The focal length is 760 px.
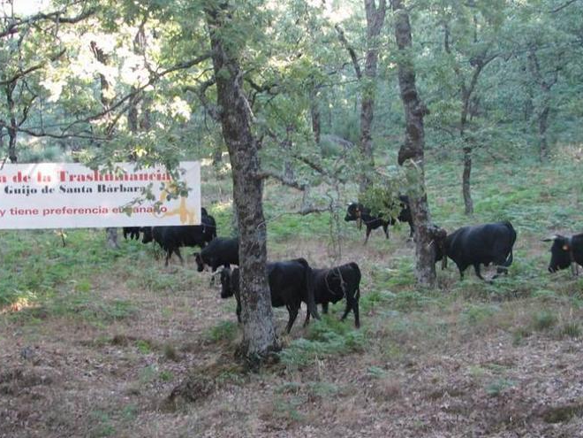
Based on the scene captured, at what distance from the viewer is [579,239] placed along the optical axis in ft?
46.7

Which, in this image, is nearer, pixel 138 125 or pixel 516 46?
pixel 138 125

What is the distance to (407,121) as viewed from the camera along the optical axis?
52.0 ft

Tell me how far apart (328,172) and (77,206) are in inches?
404

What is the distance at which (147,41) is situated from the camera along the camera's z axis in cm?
1399

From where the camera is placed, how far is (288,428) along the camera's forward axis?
8989 millimetres

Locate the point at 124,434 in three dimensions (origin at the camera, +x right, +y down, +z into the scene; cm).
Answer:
(-208, 267, 940)

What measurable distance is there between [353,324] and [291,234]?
991 cm

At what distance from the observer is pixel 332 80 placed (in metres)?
14.7

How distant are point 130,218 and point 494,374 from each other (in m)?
11.4

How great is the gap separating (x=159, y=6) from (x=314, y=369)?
17.9ft

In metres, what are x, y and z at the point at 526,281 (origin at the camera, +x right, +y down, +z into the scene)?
(4.67, 1.25, 15.31)

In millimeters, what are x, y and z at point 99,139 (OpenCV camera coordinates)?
(-2760, -1143, 10864)

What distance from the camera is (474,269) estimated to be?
1772 cm

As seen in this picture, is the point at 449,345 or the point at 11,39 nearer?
the point at 449,345

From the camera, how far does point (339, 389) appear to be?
9.97 m

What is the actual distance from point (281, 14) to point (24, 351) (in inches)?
366

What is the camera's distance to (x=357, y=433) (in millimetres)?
8546

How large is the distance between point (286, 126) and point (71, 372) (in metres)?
5.75

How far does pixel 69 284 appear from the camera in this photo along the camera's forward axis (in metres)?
18.1

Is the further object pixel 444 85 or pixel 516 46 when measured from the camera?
pixel 516 46

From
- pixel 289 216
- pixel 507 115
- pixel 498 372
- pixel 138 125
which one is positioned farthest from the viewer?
pixel 507 115

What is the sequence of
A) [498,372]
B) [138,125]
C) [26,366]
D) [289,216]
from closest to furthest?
[498,372] < [26,366] < [138,125] < [289,216]
